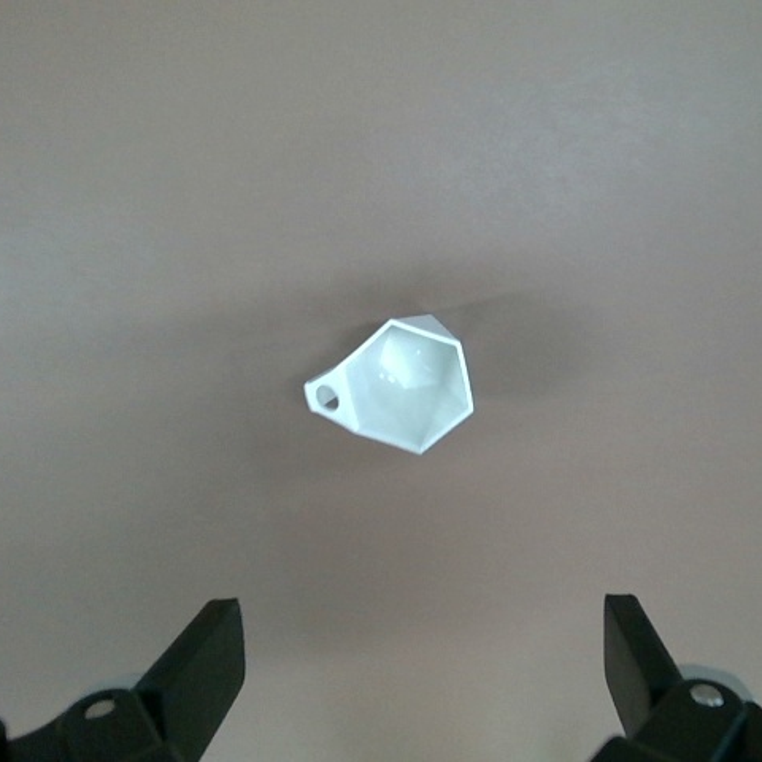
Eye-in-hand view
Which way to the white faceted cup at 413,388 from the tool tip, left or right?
left

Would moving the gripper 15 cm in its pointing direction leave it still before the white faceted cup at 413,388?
Yes.

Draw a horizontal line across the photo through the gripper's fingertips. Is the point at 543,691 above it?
No.

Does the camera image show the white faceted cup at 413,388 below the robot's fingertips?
No.

